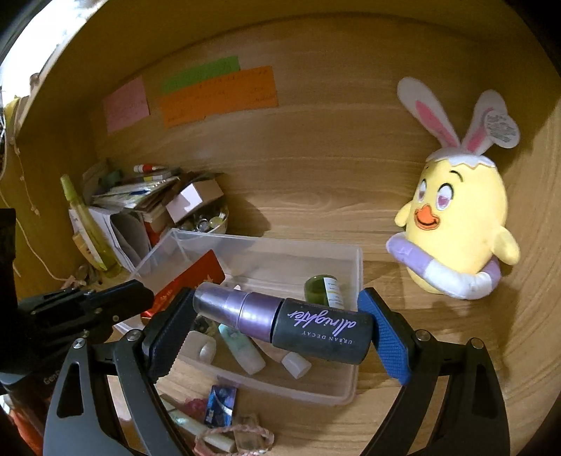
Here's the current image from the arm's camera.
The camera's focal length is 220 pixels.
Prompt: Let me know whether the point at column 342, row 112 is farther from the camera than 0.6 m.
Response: No

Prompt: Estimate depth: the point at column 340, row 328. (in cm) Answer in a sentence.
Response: The point at column 340, row 328 sits 8.2 cm from the camera.

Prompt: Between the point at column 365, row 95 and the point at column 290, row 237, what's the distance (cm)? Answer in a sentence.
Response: The 3D distance between the point at column 365, row 95 and the point at column 290, row 237 comes to 27.0 cm.

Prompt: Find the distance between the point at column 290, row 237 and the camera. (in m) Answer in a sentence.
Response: The range from the camera to the point at column 290, row 237 is 0.392 m.

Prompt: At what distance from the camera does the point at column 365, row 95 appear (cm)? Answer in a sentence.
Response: From where the picture was taken, the point at column 365, row 95 is about 22.8 cm away.

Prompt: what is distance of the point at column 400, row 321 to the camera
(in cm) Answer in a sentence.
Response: The distance from the camera to the point at column 400, row 321 is 7.7 cm.

